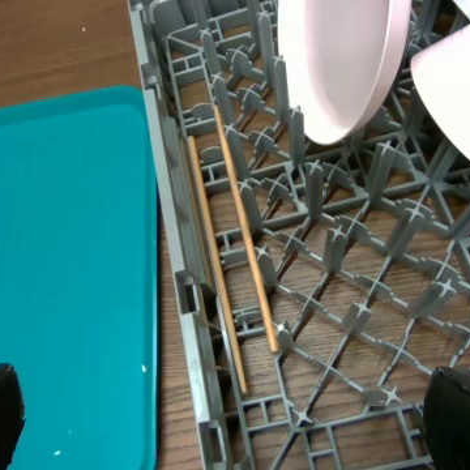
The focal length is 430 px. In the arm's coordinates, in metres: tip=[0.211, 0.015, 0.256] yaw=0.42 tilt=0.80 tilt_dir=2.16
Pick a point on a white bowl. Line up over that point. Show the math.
White bowl: pixel (342, 37)
Spot straight below the gripper: (277, 390)
Gap right in the image ≈ 0.067 m
Gap up in the image ≈ 0.268 m
Image right, in the arm's axes = (cos(yaw), sin(yaw)) = (cos(0.42), sin(0.42)) = (0.913, 0.408)
Image up, in the arm's axes = (-sin(yaw), cos(yaw)) = (-0.408, 0.913)
Move = gap right · image right + gap up · image up = 0.067 · (0.913, 0.408) + 0.268 · (-0.408, 0.913) = (-0.048, 0.272) m
Target = tip + move = (0.211, 0.015) + (-0.048, 0.272) = (0.163, 0.287) m
Distance to move = √((-0.048)² + 0.272²) = 0.276 m
Already lined up (within 0.02 m)? 0.276 ≥ 0.02, so no
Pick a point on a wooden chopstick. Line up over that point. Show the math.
Wooden chopstick: pixel (226, 149)
Spot straight below the gripper: (277, 390)
Gap right in the image ≈ -0.040 m
Gap up in the image ≈ 0.218 m
Image right, in the arm's axes = (cos(yaw), sin(yaw)) = (cos(0.42), sin(0.42)) = (0.913, 0.408)
Image up, in the arm's axes = (-sin(yaw), cos(yaw)) = (-0.408, 0.913)
Move = gap right · image right + gap up · image up = -0.040 · (0.913, 0.408) + 0.218 · (-0.408, 0.913) = (-0.125, 0.183) m
Target = tip + move = (0.211, 0.015) + (-0.125, 0.183) = (0.086, 0.198) m
Distance to move = √((-0.125)² + 0.183²) = 0.222 m
Already lined up (within 0.02 m)? 0.222 ≥ 0.02, so no
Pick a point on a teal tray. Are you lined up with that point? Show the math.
Teal tray: pixel (17, 286)
Spot straight below the gripper: (277, 390)
Gap right in the image ≈ -0.258 m
Gap up in the image ≈ 0.098 m
Image right, in the arm's axes = (cos(yaw), sin(yaw)) = (cos(0.42), sin(0.42)) = (0.913, 0.408)
Image up, in the arm's axes = (-sin(yaw), cos(yaw)) = (-0.408, 0.913)
Move = gap right · image right + gap up · image up = -0.258 · (0.913, 0.408) + 0.098 · (-0.408, 0.913) = (-0.276, -0.016) m
Target = tip + move = (0.211, 0.015) + (-0.276, -0.016) = (-0.065, -0.001) m
Distance to move = √((-0.276)² + (-0.016)²) = 0.276 m
Lined up (within 0.02 m)? 0.276 ≥ 0.02, so no
